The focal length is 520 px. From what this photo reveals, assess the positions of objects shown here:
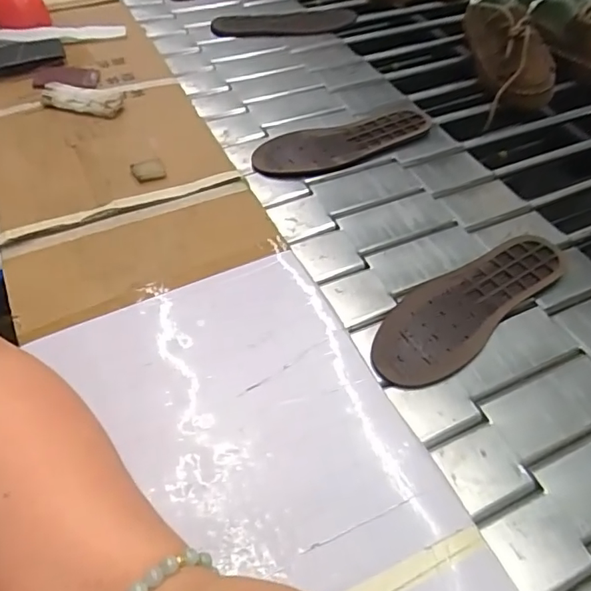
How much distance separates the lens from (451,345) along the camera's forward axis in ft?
1.559

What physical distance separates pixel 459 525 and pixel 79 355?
309 mm

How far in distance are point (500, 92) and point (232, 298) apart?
1.763ft

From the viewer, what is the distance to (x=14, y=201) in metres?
0.519

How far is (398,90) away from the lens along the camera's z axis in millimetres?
772

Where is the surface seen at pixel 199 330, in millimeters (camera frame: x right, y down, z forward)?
(-80, 29, 430)

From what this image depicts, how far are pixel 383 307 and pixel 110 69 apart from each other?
49.2cm

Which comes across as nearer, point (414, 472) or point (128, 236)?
point (414, 472)

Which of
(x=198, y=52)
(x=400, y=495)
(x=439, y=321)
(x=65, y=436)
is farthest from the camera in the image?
(x=198, y=52)

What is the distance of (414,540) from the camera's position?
13.08 inches

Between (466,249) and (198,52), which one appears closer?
(466,249)

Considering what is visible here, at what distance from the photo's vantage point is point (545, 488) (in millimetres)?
398

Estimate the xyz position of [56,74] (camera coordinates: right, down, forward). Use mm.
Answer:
(-311, -287, 670)

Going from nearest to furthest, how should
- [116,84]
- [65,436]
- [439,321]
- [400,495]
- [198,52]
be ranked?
[65,436], [400,495], [439,321], [116,84], [198,52]

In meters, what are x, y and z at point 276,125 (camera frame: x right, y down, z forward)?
(-0.026, -0.230, 0.697)

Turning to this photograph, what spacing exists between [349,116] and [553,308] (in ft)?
1.236

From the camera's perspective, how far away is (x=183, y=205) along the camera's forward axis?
1.739ft

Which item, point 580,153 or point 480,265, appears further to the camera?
point 580,153

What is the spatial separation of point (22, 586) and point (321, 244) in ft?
1.375

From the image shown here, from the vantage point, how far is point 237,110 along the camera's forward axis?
72.5cm

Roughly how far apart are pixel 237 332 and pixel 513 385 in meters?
0.249

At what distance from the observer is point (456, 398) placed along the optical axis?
0.448 m

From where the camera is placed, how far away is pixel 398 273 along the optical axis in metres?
0.536
